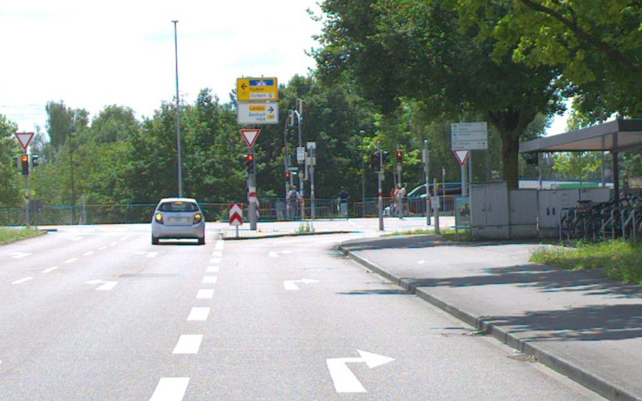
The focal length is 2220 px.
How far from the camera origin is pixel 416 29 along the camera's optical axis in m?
60.9

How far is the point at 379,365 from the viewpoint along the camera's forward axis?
68.4 feet

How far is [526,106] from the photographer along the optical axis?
211ft

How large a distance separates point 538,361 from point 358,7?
138ft

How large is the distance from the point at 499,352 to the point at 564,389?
427cm

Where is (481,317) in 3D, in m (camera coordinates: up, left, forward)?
(-1.48, -2.05, 28.22)

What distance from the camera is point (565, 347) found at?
21.4 m

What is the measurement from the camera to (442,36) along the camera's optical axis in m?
62.2

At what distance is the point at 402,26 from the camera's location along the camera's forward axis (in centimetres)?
6108

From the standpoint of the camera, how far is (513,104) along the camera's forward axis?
209 ft

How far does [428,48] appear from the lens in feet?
200

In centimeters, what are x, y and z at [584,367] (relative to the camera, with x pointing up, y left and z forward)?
(-145, -230, 1932)

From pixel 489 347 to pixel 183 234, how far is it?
48.8 metres

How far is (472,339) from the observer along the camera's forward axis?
24.2 metres

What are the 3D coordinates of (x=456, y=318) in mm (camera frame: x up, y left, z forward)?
(-1506, -1728, 28305)
